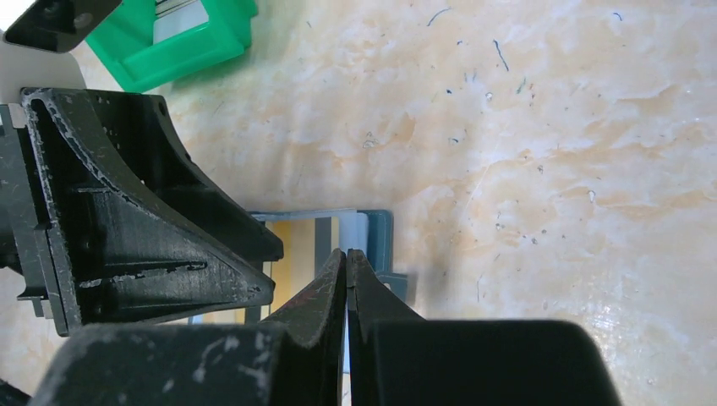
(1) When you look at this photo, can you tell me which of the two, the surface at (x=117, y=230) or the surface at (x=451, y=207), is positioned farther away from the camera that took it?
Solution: I'd go with the surface at (x=451, y=207).
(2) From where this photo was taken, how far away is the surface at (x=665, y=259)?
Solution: Depth: 18.5 centimeters.
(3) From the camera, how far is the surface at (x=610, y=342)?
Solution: 18.7 centimeters, roughly.
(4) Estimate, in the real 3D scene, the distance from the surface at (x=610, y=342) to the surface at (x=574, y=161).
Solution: roughly 9.9 centimeters
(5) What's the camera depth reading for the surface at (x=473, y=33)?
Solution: Maybe 24.3 centimeters.
